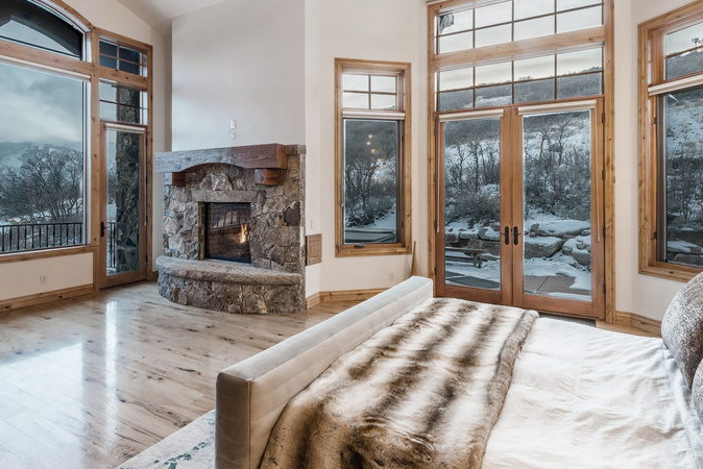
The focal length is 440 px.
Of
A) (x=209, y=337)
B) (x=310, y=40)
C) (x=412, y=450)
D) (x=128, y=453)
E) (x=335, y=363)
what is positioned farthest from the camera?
(x=310, y=40)

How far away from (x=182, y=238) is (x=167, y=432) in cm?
335

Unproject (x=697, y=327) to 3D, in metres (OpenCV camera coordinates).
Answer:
(1.26, 0.33, 1.76)

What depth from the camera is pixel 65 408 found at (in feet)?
8.69

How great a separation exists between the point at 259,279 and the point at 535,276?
9.74 feet

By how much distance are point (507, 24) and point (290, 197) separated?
10.1ft

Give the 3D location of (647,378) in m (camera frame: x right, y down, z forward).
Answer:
(1.08, 0.52, 1.78)

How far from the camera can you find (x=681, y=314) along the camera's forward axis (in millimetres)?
1919

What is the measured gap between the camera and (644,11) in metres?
4.18

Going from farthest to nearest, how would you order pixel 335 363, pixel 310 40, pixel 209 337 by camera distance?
pixel 310 40 > pixel 209 337 > pixel 335 363

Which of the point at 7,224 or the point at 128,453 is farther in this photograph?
the point at 7,224

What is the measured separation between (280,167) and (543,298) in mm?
3136

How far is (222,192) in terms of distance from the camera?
5162mm

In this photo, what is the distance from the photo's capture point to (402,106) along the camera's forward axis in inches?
210

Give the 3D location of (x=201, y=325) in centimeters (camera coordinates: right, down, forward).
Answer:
(-147, 87, 431)

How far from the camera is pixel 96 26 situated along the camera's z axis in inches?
206

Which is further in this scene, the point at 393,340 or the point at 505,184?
the point at 505,184

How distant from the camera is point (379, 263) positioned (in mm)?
5446

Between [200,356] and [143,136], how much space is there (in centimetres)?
385

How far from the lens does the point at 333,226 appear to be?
17.3 feet

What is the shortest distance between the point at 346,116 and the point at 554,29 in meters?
2.39

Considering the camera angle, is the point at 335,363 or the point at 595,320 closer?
the point at 335,363

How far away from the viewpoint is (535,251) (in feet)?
16.2
